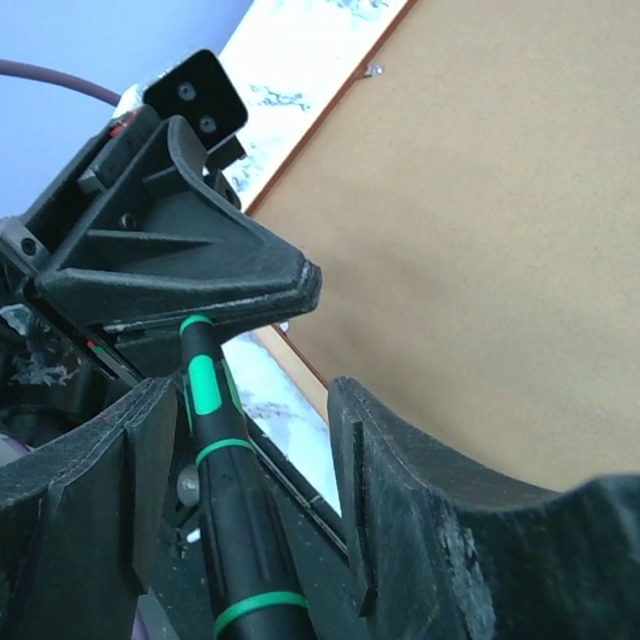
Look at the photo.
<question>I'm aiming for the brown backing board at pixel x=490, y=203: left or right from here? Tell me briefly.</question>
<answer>Right for the brown backing board at pixel x=490, y=203.</answer>
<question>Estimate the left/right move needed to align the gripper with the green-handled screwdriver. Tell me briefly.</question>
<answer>Roughly 0.3 centimetres right for the green-handled screwdriver.</answer>
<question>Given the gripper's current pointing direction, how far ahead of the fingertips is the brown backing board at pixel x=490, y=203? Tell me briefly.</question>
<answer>Around 17.4 centimetres to go.</answer>
